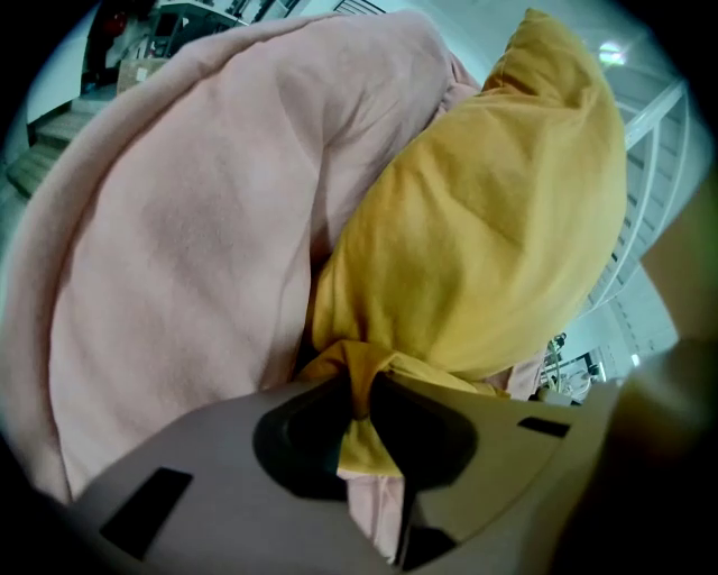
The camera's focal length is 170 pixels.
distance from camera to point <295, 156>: 2.5 inches
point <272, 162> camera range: 2.1 inches
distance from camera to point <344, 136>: 3.4 inches
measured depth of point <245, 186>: 2.0 inches
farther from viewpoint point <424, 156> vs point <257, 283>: Point <424, 156>
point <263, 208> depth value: 2.4 inches
